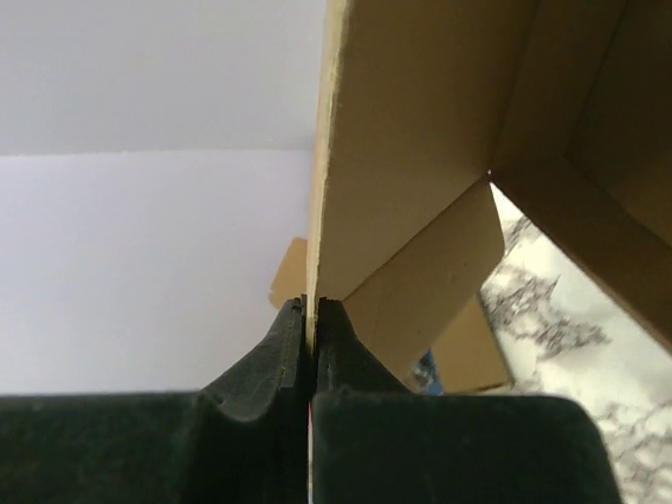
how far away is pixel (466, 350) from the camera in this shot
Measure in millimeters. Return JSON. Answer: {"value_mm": 416}
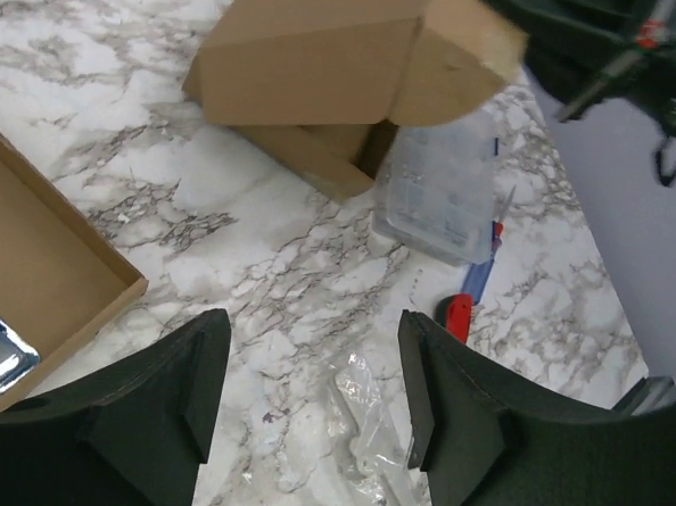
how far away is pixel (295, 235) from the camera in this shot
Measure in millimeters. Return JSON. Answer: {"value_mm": 422}
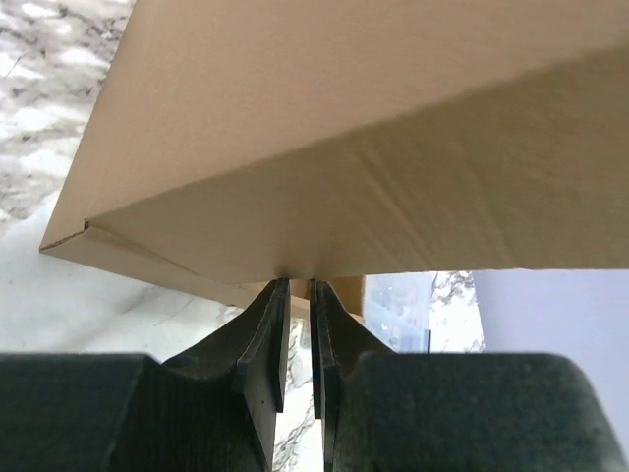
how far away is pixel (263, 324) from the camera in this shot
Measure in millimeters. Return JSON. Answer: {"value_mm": 96}
